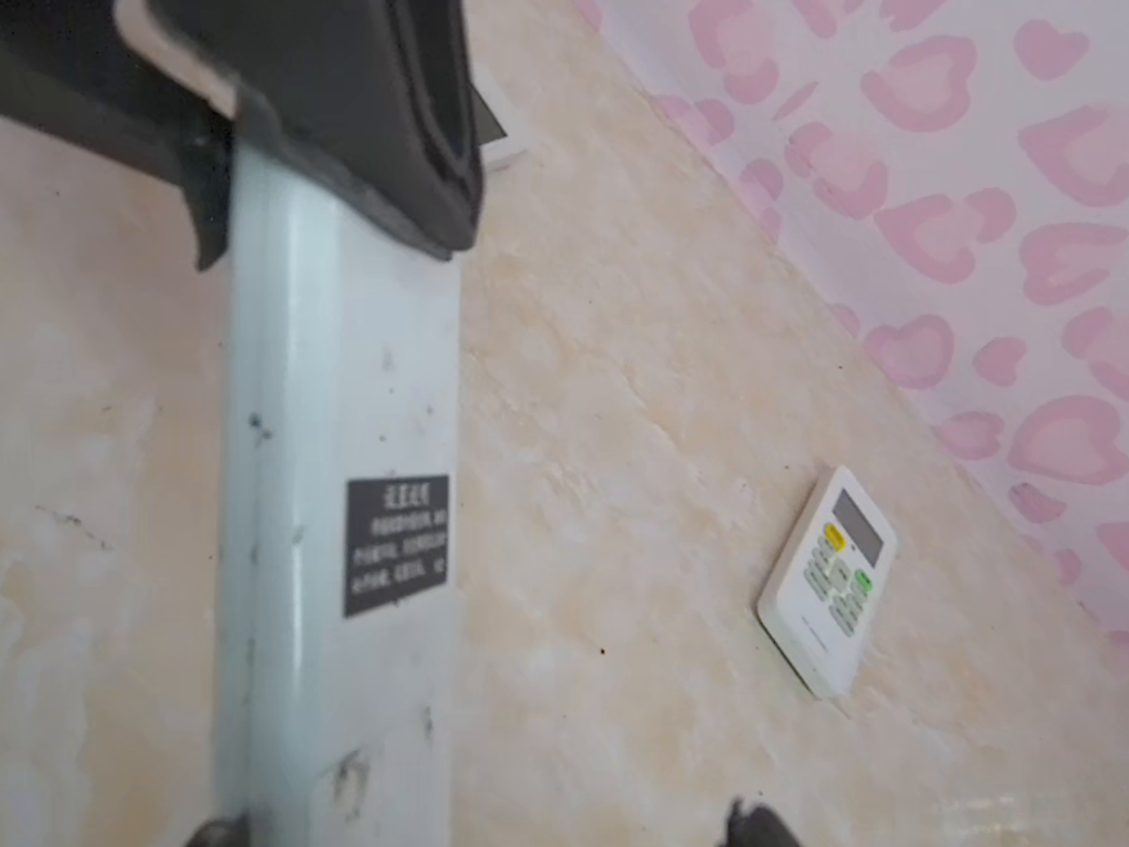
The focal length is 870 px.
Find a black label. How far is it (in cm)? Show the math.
Location: (398, 546)
Endpoints: (396, 478), (396, 601)
Apparent span = 601 − 478 = 123 px
Physical span ≈ 1.7 cm
Distance from the camera = focal length × physical span ÷ apparent span = 870 × 1.7 ÷ 123 = 12.0 cm
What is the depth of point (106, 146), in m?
0.106
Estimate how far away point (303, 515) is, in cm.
10.9
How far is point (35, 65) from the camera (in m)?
0.090
